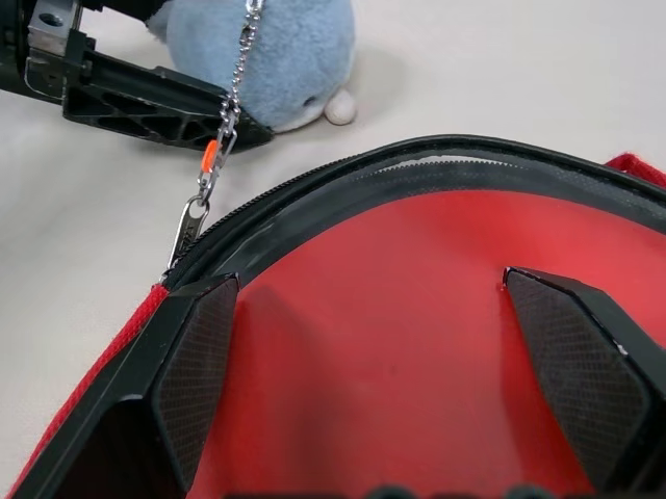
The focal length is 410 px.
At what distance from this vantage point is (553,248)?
114mm

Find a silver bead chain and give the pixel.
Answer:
(241,53)

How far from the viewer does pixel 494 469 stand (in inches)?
3.32

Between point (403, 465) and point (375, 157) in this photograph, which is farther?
point (375, 157)

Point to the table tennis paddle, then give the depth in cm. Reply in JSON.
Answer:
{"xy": [416, 344], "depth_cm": 10.0}

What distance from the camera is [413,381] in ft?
0.312

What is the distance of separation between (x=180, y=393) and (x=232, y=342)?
0.036 meters

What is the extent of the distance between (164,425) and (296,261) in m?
0.062

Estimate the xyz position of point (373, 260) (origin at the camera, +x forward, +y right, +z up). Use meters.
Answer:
(0.114, 0.013, -0.003)

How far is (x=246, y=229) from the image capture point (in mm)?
121

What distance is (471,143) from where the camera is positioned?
13.5 centimetres

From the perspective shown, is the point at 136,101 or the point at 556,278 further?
the point at 136,101

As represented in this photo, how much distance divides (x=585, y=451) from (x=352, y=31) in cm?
15.4

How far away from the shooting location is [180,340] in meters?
0.067

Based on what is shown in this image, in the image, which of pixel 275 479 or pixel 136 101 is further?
pixel 136 101

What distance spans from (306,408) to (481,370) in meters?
0.041

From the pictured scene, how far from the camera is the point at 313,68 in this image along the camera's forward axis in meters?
0.154

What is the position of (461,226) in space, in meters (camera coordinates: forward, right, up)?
(0.119, 0.039, 0.007)

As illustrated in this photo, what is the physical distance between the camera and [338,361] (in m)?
0.099
